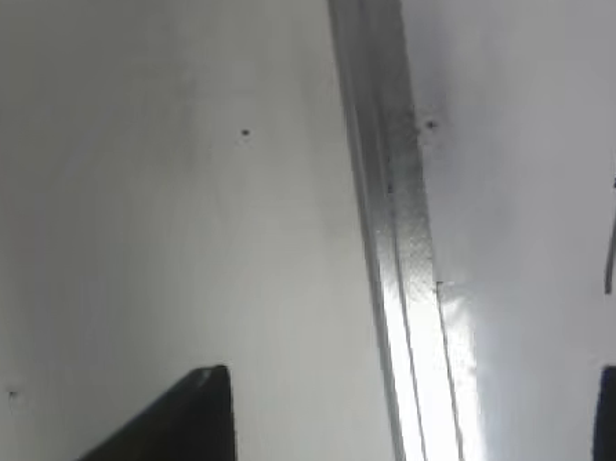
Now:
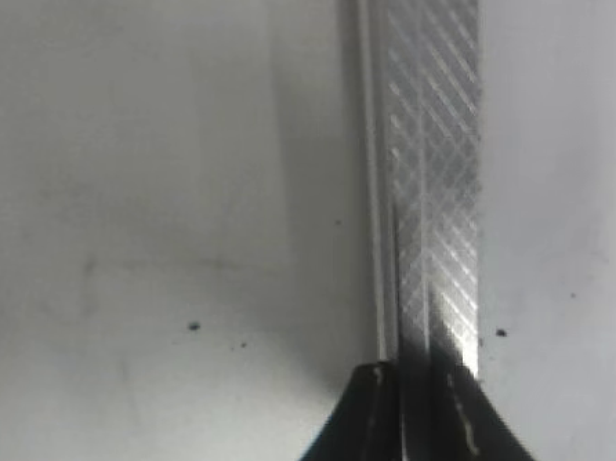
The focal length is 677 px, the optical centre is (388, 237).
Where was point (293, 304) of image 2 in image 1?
[306, 113]
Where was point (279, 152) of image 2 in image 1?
[293, 17]
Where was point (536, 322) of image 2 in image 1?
[463, 124]
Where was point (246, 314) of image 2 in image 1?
[279, 119]
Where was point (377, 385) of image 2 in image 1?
on the gripper
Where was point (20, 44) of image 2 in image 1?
out of view
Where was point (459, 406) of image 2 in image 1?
on the gripper
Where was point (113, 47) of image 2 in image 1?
out of view
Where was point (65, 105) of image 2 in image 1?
out of view
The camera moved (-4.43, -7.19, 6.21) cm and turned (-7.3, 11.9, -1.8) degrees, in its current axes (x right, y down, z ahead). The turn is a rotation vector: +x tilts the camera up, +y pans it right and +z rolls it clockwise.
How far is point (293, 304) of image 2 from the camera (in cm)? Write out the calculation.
Same point in image 1: (306, 113)
Lens distortion: small
Corrected for the turn = (306, 113) rotated by (7.3, -11.9, 1.8) degrees = (158, 7)
Shift in y = 7 - 304 = -297 px
Pixels from centre = 7 - 237 = -230 px
Depth = (focal length * move down - pixels from centre * move ahead) / shift = (677 * (-7.19) - (-230) * 6.21) / (-297) = (-4867.63 - (-1428.3)) / (-297) = -3439.33 / (-297) = 11.6 cm
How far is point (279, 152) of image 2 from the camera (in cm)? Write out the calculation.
Same point in image 1: (293, 17)
Lens distortion: small
Corrected for the turn = (293, 17) rotated by (7.3, -11.9, 1.8) degrees = (143, -104)
Shift in y = -104 - 152 = -256 px
Pixels from centre = -104 - 237 = -341 px
Depth = (focal length * move down - pixels from centre * move ahead) / shift = (677 * (-7.19) - (-341) * 6.21) / (-256) = (-4867.63 - (-2117.61)) / (-256) = -2750.02 / (-256) = 10.7 cm
